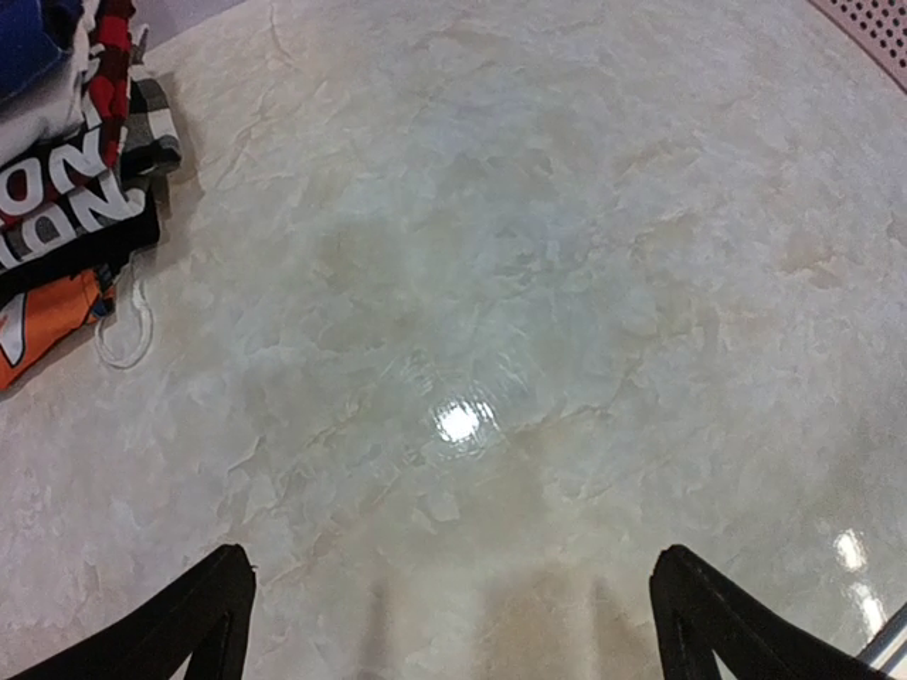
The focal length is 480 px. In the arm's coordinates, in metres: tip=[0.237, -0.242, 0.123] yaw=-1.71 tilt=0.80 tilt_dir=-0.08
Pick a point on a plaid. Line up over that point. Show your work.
Plaid: at (77, 159)
Where the gripper would land: (465, 544)
Gap right in the image ≈ -0.194 m
Gap up in the image ≈ 0.165 m
Image right, in the arm's axes = (cos(yaw), sin(yaw)) = (cos(-1.71), sin(-1.71)) = (-0.139, -0.990)
Image up, in the arm's axes = (-sin(yaw), cos(yaw)) = (0.990, -0.139)
Move = gap right × image right + gap up × image up = -0.194 × (-0.139, -0.990) + 0.165 × (0.990, -0.139) = (0.190, 0.169) m
New position = tip + move = (0.237, -0.242) + (0.190, 0.169) = (0.427, -0.073) m
Length of the move = √(0.190² + 0.169²) = 0.254 m
Lined up before the move (within 0.02 m)? 0.254 ≥ 0.02, so no
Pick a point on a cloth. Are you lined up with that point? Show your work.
Cloth: at (38, 318)
Where the gripper would land: (465, 544)
Gap right in the image ≈ -0.273 m
Gap up in the image ≈ 0.107 m
Image right, in the arm's axes = (cos(yaw), sin(yaw)) = (cos(-1.71), sin(-1.71)) = (-0.139, -0.990)
Image up, in the arm's axes = (-sin(yaw), cos(yaw)) = (0.990, -0.139)
Move = gap right × image right + gap up × image up = -0.273 × (-0.139, -0.990) + 0.107 × (0.990, -0.139) = (0.144, 0.255) m
New position = tip + move = (0.237, -0.242) + (0.144, 0.255) = (0.381, 0.013) m
Length of the move = √(0.144² + 0.255²) = 0.293 m
Lined up (within 0.02 m)? 0.293 ≥ 0.02, so no
